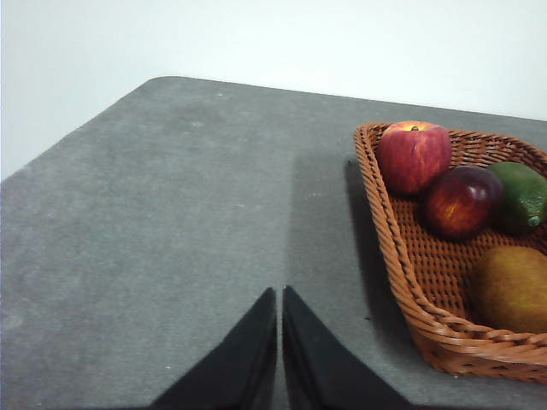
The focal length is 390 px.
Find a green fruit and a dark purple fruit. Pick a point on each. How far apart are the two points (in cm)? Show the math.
Green fruit: at (521, 195), depth ≈ 33.1 cm
Dark purple fruit: at (461, 201), depth ≈ 31.2 cm
Offset in the image plane ≈ 6.0 cm
Depth offset = 33.1 - 31.2 = 1.9 cm
Total distance = √(offset in the image plane² + depth offset²) = √(6.0² + 1.9²) = 6.3 cm
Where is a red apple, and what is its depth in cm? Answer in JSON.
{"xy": [414, 155], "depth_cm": 35.6}
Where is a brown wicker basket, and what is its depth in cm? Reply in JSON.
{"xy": [402, 283], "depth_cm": 21.2}
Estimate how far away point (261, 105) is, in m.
0.62
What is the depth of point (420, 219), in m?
0.35
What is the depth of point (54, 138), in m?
0.76
